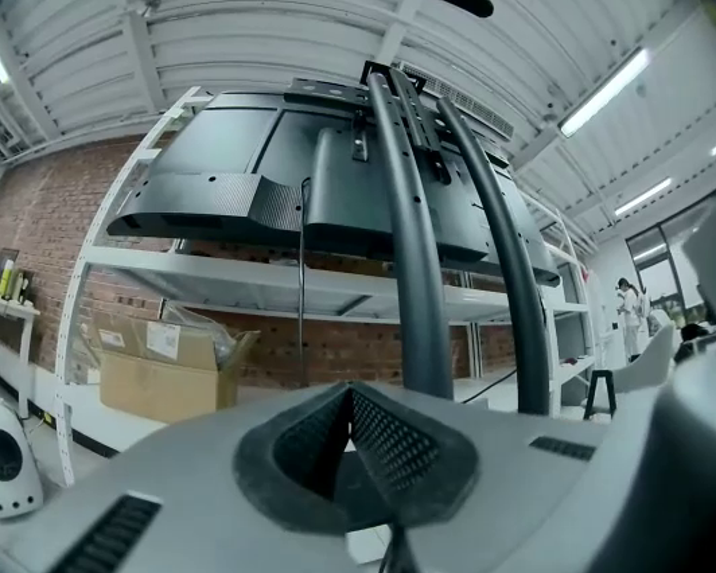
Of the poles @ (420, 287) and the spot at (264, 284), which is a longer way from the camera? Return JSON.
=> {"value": "spot at (264, 284)"}
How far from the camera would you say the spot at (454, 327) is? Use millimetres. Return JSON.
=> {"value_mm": 1401}
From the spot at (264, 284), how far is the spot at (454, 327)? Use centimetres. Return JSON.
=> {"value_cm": 134.3}
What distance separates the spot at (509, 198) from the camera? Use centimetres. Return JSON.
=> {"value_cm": 57.1}
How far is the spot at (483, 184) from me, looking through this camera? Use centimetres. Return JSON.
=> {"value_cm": 33.8}
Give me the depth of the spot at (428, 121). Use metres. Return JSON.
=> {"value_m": 0.427}
